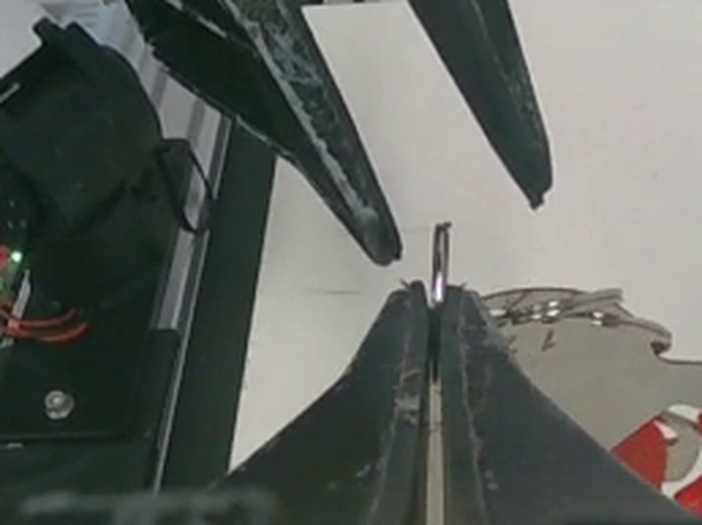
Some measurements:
Could you estimate how far point 466,243 is from the camera?
Answer:
57.0 cm.
Calculate the distance from point 167,376 to point 466,243.
Answer:
16.9 cm.
Based on this photo, what's the distance between point 153,183 and point 341,461?
Answer:
46.5 cm.
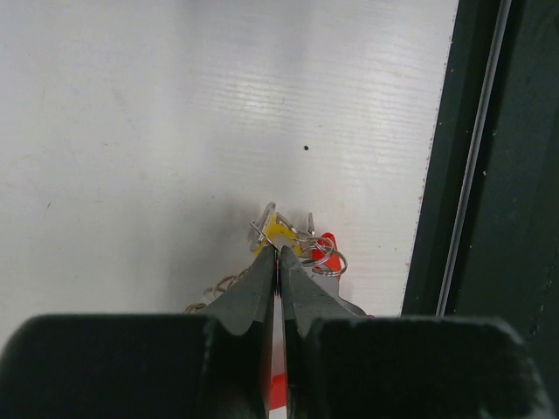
Could you estimate how far point 289,256 is from the camera?
Answer:
13.1 cm.
Calculate the distance from point 521,71 to point 289,256.
Answer:
19.2 cm.
Based on this photo, what's the distance between point 224,285 and point 441,34?
Answer:
20.0 cm.
